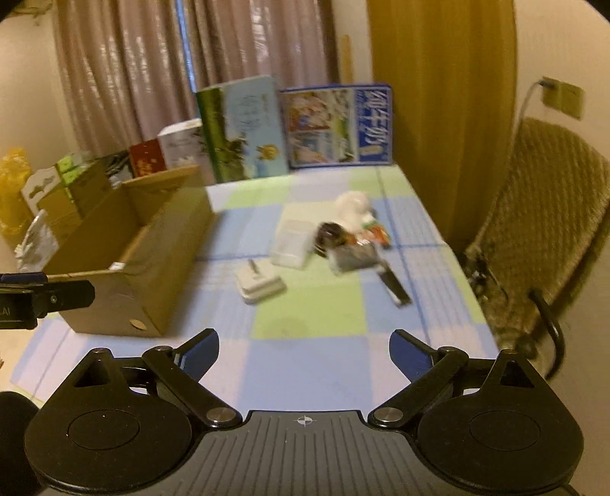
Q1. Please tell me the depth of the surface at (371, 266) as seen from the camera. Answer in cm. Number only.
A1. 44.0

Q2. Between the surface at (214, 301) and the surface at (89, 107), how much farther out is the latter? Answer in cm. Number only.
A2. 91.0

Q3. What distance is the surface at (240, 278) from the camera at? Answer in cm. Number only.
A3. 41.4

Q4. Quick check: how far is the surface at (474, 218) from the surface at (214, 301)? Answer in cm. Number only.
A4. 99.0

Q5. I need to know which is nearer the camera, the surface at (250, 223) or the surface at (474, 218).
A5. surface at (250, 223)

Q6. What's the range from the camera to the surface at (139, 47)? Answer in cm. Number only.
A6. 110.9

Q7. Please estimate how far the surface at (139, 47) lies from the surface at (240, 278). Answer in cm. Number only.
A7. 173.1

